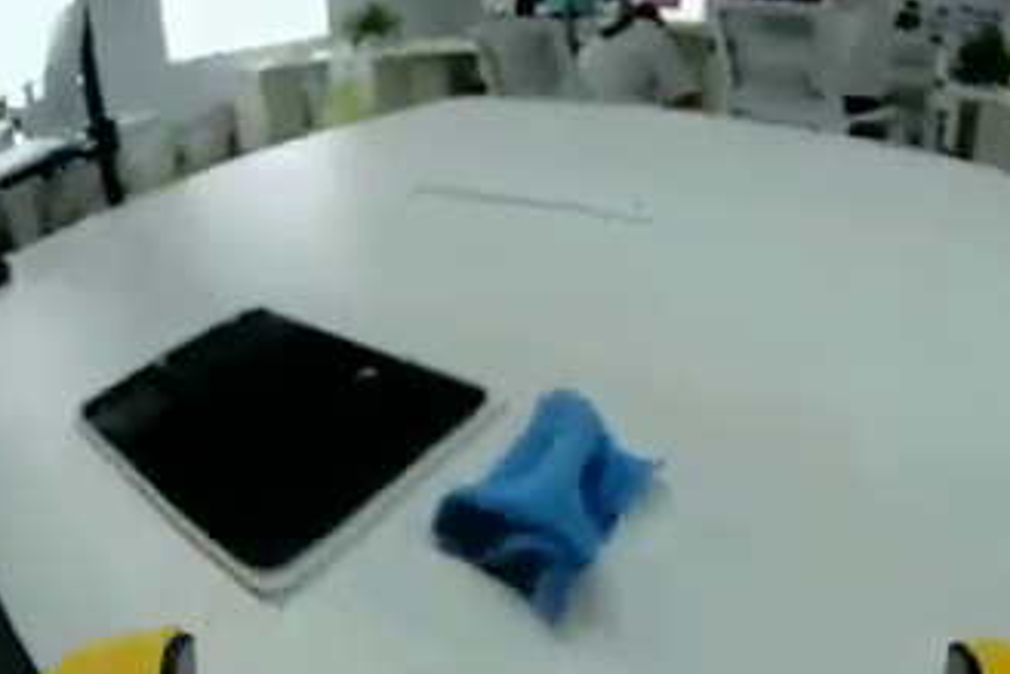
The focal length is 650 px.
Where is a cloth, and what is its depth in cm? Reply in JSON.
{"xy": [549, 500], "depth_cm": 23.2}
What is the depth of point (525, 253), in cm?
53.1
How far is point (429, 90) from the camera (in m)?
4.217
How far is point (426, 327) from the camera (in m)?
0.425
